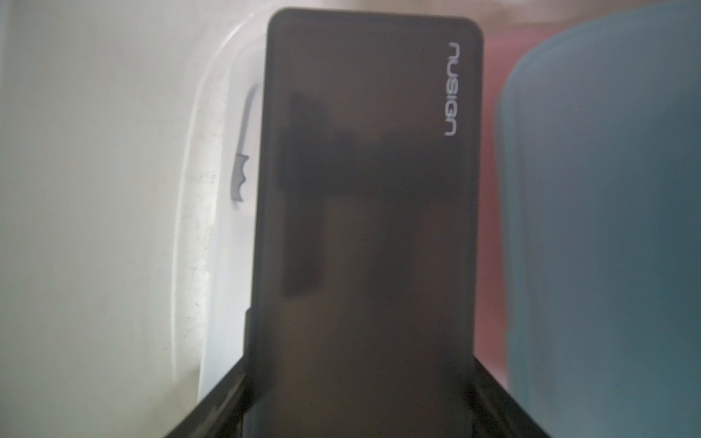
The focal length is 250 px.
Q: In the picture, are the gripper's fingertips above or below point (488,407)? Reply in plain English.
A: In the picture, the gripper's fingertips are above point (488,407).
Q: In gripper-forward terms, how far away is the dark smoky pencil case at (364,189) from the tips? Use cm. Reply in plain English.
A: The fingertips would draw level with the dark smoky pencil case at (364,189) after a forward move of 0.7 cm.
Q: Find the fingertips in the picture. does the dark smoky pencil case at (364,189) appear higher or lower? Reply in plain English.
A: The dark smoky pencil case at (364,189) is higher in the picture.
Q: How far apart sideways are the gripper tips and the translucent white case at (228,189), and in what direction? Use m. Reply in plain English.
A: The lateral move that lines the hand up with the translucent white case at (228,189) is 0.081 m to the left.
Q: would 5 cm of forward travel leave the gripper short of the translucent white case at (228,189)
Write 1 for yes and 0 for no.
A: 1
